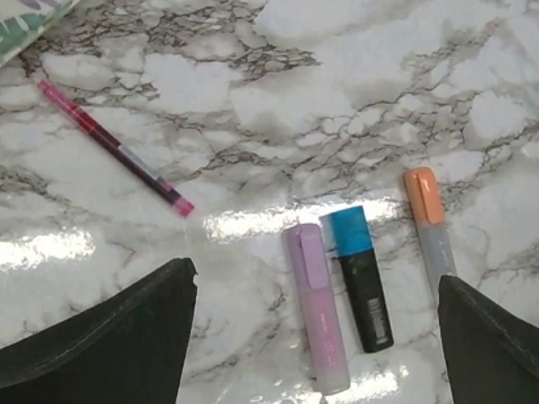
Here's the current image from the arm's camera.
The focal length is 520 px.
Q1. In a horizontally flipped copy of this image, which side of the marker seen at (356,258) would the thin red pen seen at (86,121) be on, right or left?
1. left
2. right
A1. 2

Q2. Of the left or right border of the picture, which does the orange cap seen at (421,186) sit away from?
1. left
2. right
A2. 1

Q3. If the gripper ignored the item closer to the image's bottom edge, which of the marker seen at (356,258) or the thin red pen seen at (86,121) would it pick?
1. the thin red pen
2. the marker
A3. 1

Q4. If the photo were read like a map with north at the top, which of the thin red pen seen at (86,121) or the orange cap seen at (421,186) would be further north?
1. the thin red pen
2. the orange cap
A4. 1

Q5. Which way does the orange cap seen at (421,186) slide in the picture if it's pulled away from the thin red pen seen at (86,121), left or right?
1. left
2. right
A5. 2

